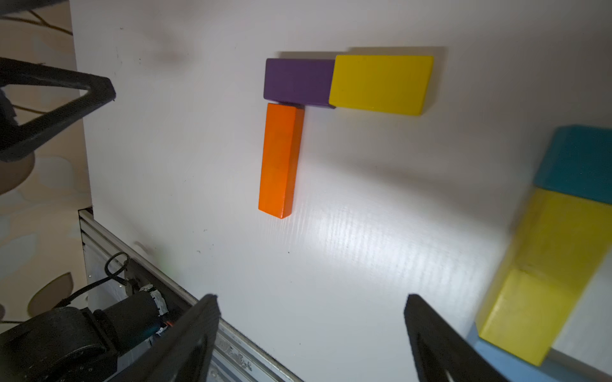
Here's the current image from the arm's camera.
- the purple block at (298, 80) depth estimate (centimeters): 16.3
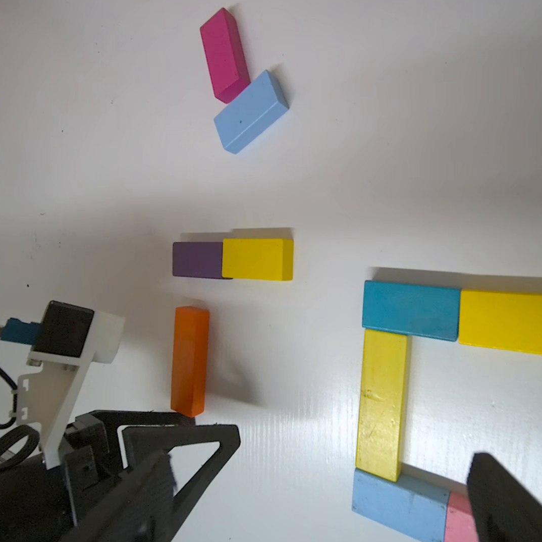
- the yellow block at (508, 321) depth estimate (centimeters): 18.6
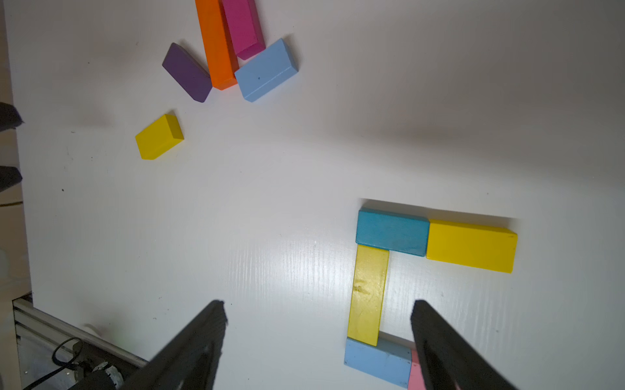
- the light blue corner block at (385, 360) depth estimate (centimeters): 20.6
